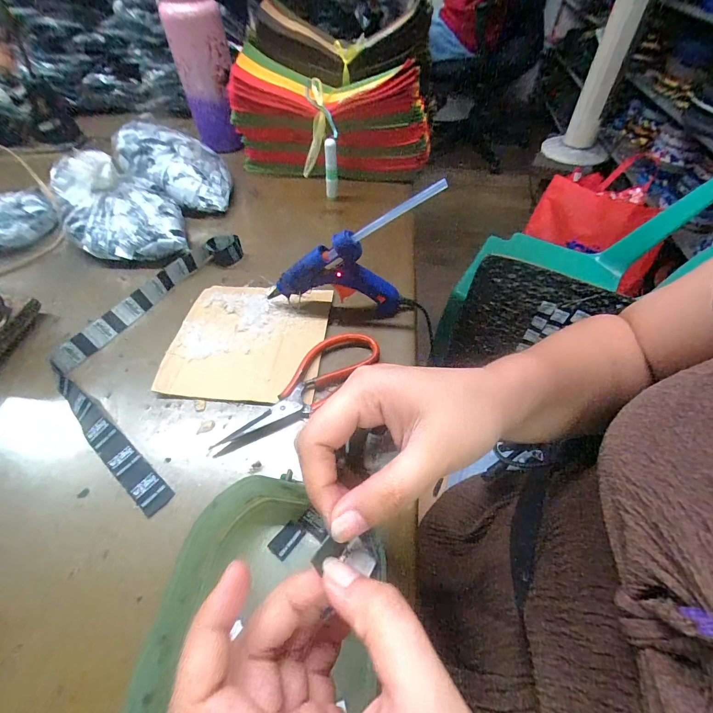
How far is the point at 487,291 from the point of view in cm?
73.0

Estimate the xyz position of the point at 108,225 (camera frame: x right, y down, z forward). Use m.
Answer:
(-0.313, -0.165, 0.451)

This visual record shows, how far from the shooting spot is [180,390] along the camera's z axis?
0.344m

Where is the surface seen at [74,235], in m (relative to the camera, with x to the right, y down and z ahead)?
(-0.358, -0.153, 0.454)

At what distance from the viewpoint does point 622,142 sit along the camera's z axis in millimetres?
1547

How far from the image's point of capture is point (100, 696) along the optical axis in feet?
0.709

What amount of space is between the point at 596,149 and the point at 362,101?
1688 millimetres

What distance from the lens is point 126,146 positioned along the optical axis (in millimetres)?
513

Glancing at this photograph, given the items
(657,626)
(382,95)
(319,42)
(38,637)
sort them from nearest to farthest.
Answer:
(657,626)
(38,637)
(382,95)
(319,42)

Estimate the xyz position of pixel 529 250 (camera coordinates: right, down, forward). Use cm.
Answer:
(44.8, -27.5, 92.6)

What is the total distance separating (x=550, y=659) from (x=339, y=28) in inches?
33.16

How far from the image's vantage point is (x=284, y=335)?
1.272 ft

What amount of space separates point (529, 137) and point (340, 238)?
1.965 metres

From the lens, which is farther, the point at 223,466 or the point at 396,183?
the point at 396,183

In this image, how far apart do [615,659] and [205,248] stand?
52.1 centimetres

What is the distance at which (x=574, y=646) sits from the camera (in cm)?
20.4

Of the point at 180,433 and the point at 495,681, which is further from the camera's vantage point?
the point at 180,433

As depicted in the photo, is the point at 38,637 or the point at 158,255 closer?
the point at 38,637

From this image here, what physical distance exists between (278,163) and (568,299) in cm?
56.3

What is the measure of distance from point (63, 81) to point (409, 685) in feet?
3.635

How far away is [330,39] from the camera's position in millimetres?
563

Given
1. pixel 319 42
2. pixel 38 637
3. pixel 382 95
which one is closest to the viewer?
pixel 38 637

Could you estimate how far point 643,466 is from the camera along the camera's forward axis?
17.3 centimetres
